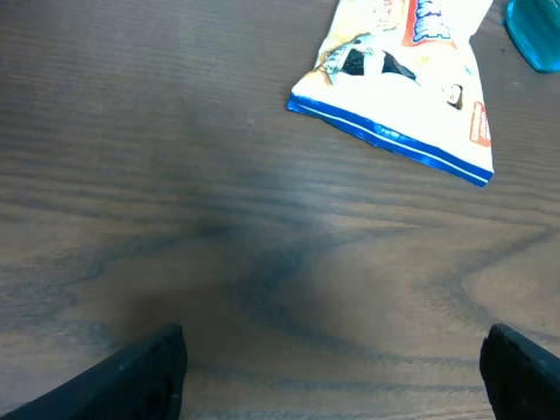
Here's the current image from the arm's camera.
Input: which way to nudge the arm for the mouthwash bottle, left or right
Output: I'm going with right.
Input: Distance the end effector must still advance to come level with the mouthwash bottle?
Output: Approximately 26.6 cm.
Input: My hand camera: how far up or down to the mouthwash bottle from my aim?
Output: Looks like 7.3 cm up.
